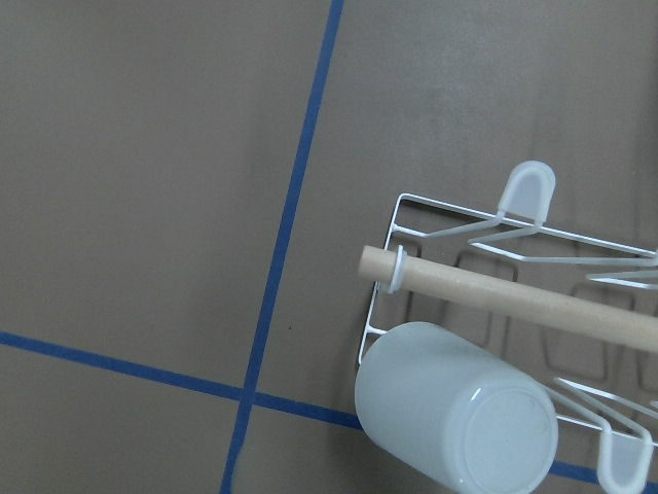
### Let me know whether the spot at (209,406) is farther from the camera than 20cm.
Yep

### Measure how far the spot at (589,143) and the spot at (466,474) are from each other. Report lengths in cm.
Roughly 27.8cm

### Between the spot at (364,39) and the spot at (49,352), how far is it in cm?
Roughly 35.4cm

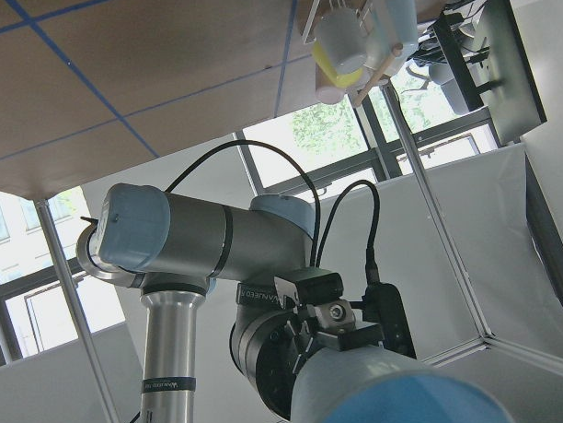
### Let me know whether the spot at (292,310) is farther from the camera than 20cm.
Yep

### Measure how far the spot at (121,91) and the spot at (357,367) are from each other. Report lengths in cm.
Roughly 73.3cm

### Between the spot at (292,310) and the spot at (106,237), how far is it in cm?
Roughly 17.6cm

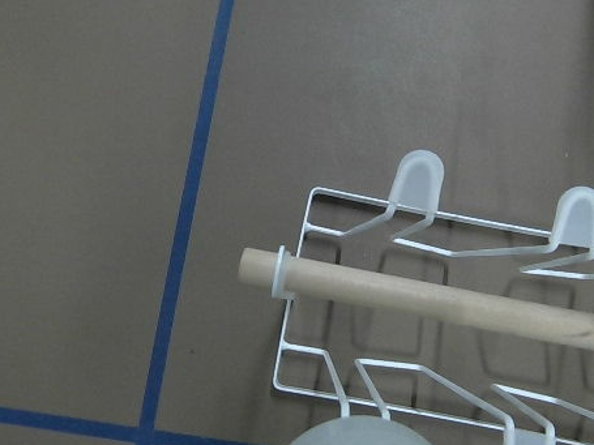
### Let me know whether the spot at (5,321) is farther from the camera than 80cm.
Nope

### Measure how far the spot at (5,321) and the spot at (145,208) are from each other. Report lengths in cm.
Roughly 11.6cm

### Between the spot at (125,145) and the spot at (300,247), how far is it in cm?
Roughly 13.8cm

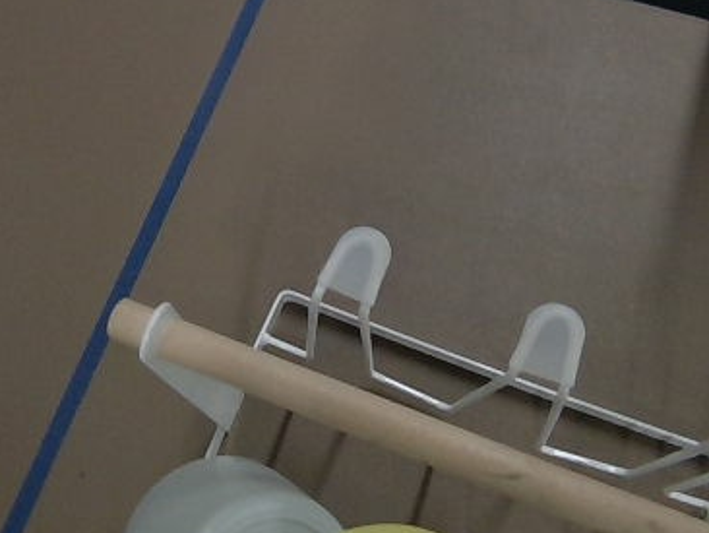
### Let me know whether the spot at (246,165) is farther from the camera than 100cm.
Nope

### Measure how far the spot at (558,125) and the spot at (30,165) are from each other. Report lengths in cm.
Roughly 28.9cm

### Between the spot at (400,309) and the spot at (204,171), how far is it in cm?
Roughly 13.0cm

